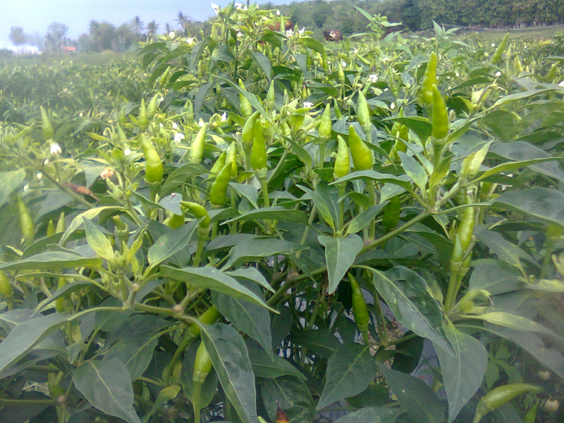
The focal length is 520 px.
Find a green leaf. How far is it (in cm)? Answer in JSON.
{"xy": [213, 282], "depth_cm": 28.1}
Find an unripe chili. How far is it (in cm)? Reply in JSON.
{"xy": [439, 118], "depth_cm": 33.9}
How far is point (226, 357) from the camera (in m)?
0.34
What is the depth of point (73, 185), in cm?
45.1
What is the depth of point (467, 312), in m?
0.37
